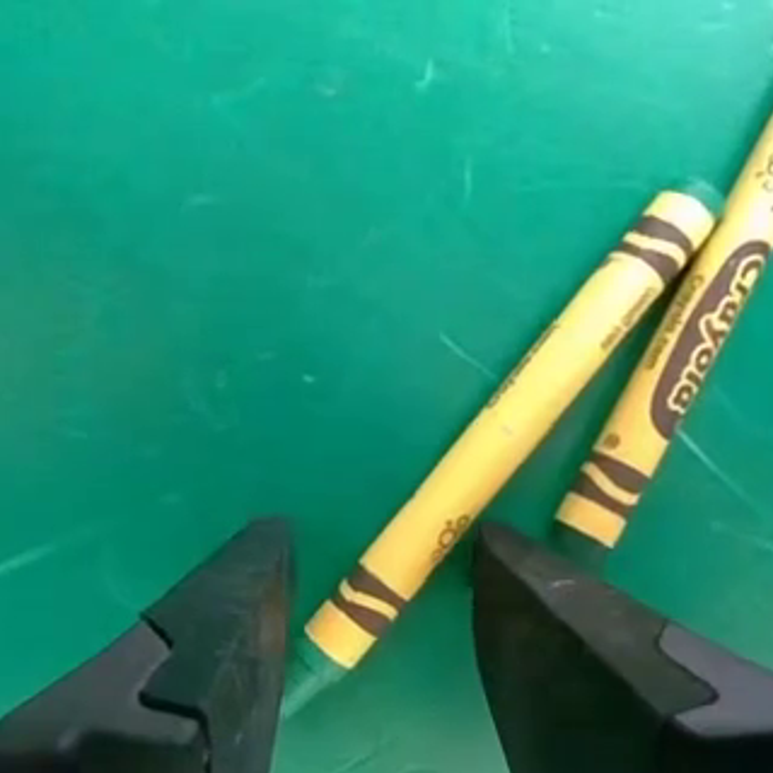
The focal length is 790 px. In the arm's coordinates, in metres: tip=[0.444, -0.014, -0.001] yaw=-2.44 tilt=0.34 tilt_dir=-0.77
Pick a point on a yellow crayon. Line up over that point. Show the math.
Yellow crayon: at (520, 423)
Where the gripper would land: (396, 563)
Gap right in the picture: about 0.016 m
Gap up in the picture: about 0.019 m
Picture right, in the arm's axes = (cos(yaw), sin(yaw)) = (cos(-2.44), sin(-2.44)) = (-0.764, -0.645)
Picture up, in the arm's axes = (-sin(yaw), cos(yaw)) = (0.645, -0.764)
Move = gap right * picture right + gap up * picture up = 0.016 * (-0.764, -0.645) + 0.019 * (0.645, -0.764) = (0.000, -0.025) m
Goal = tip + move = (0.444, -0.014) + (0.000, -0.025) = (0.444, -0.039) m
Length of the move = sqrt(0.000^2 + (-0.025)^2) = 0.025 m
Already lined up (within 0.02 m)? 0.025 >= 0.02, so no
